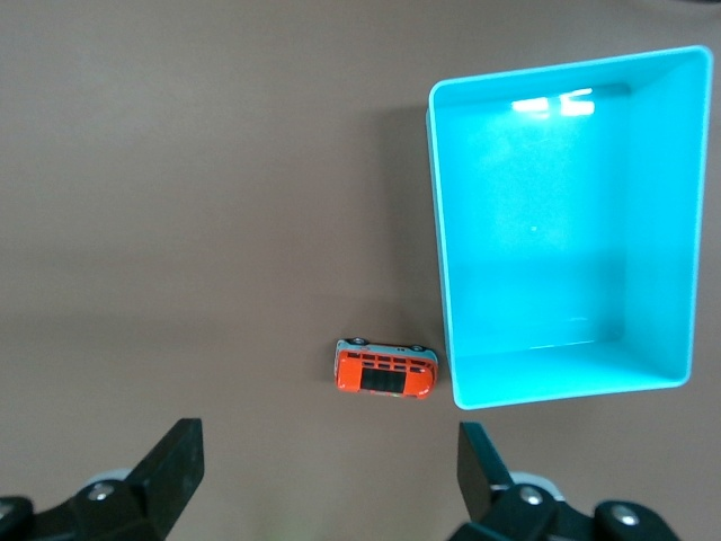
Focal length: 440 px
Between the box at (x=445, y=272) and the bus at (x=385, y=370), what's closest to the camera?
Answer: box
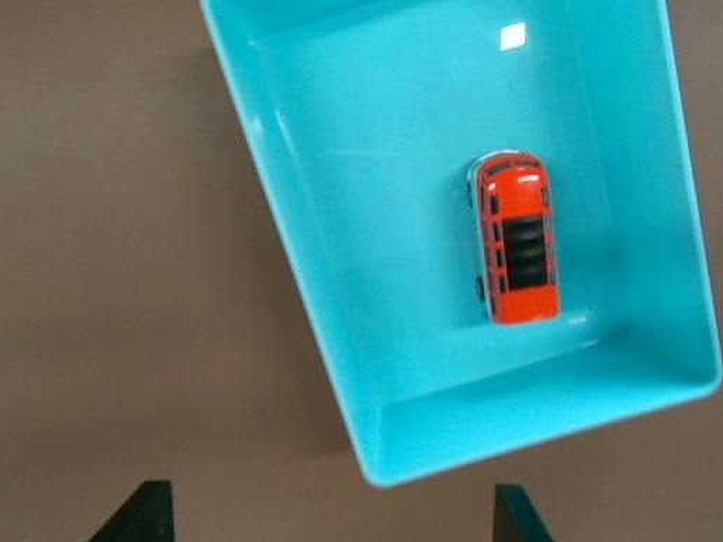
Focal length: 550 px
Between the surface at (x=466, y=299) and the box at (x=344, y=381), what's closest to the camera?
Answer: box at (x=344, y=381)
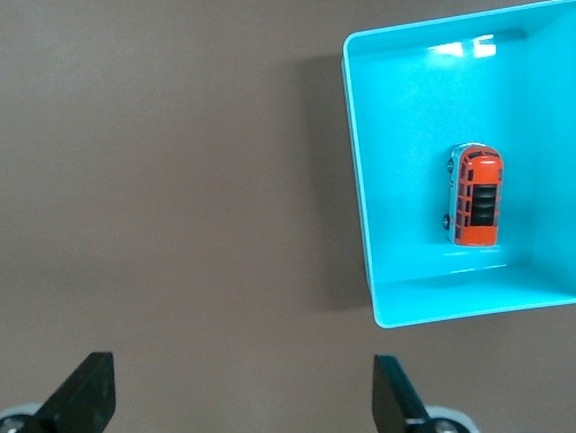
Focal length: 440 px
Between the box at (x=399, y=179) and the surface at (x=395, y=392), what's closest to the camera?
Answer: surface at (x=395, y=392)
